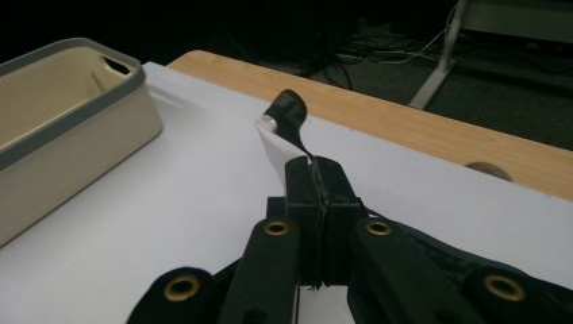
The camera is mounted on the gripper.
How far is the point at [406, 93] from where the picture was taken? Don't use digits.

one hundred forty-nine centimetres

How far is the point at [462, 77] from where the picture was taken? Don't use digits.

one hundred fifty-two centimetres

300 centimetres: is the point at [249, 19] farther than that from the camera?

no

